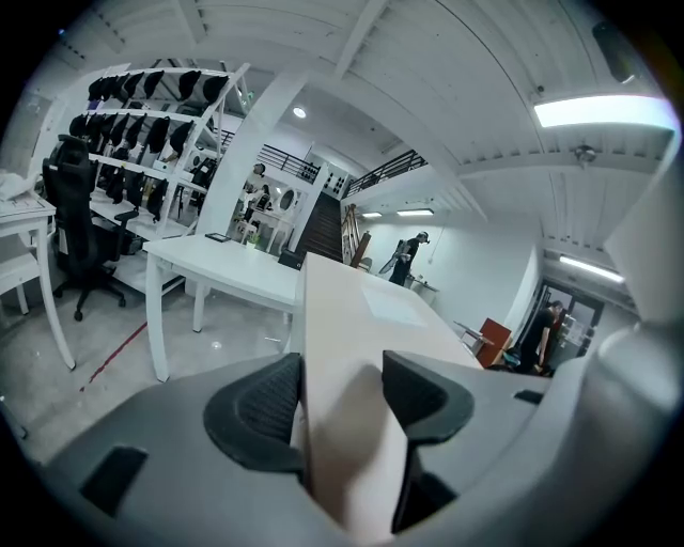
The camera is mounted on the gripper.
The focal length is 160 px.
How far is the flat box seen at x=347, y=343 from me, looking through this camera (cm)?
11.3cm
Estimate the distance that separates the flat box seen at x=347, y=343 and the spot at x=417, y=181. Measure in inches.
146.1in
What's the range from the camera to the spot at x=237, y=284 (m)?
0.502m
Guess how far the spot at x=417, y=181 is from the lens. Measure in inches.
112.5in
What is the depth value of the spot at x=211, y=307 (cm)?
139.5cm
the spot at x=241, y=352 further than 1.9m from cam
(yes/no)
No
